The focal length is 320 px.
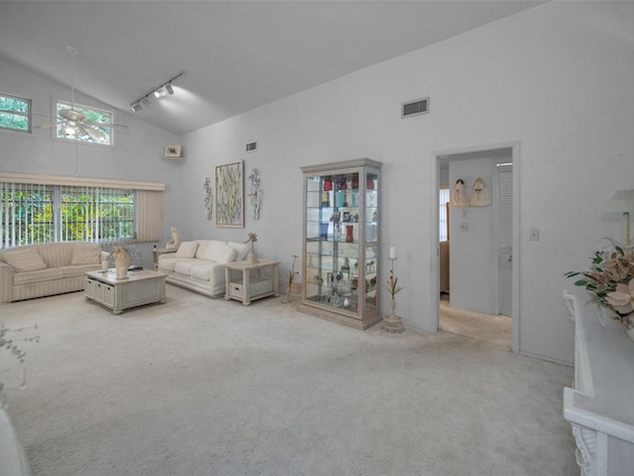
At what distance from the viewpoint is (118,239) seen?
732 cm

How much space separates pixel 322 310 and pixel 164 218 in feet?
17.7

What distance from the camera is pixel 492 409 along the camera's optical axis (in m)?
2.26

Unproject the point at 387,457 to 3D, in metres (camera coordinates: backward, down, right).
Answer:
(-1.84, 1.26, 0.41)

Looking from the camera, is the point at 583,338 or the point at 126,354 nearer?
the point at 583,338

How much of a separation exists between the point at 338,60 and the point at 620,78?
2947 millimetres

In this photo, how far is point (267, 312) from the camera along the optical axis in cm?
463

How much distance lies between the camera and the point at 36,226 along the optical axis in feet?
20.7

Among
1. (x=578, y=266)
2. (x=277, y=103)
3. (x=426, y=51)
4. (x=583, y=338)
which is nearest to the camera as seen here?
(x=583, y=338)

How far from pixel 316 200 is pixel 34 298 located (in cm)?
490

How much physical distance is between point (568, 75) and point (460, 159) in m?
1.80

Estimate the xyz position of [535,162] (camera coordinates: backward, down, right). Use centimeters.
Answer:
(-307, -73, 212)

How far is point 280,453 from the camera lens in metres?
1.89

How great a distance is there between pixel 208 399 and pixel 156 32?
4483mm

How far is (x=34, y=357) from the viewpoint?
126 inches

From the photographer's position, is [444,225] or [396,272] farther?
[444,225]

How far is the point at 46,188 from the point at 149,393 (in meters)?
5.90

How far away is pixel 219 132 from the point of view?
683 cm

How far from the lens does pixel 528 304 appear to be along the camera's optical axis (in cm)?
316

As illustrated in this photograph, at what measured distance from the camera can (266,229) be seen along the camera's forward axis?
19.4 ft

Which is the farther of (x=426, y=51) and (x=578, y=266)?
(x=426, y=51)

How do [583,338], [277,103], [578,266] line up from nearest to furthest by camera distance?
[583,338]
[578,266]
[277,103]

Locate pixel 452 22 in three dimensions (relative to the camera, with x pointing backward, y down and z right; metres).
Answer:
(-3.34, -2.25, 1.42)
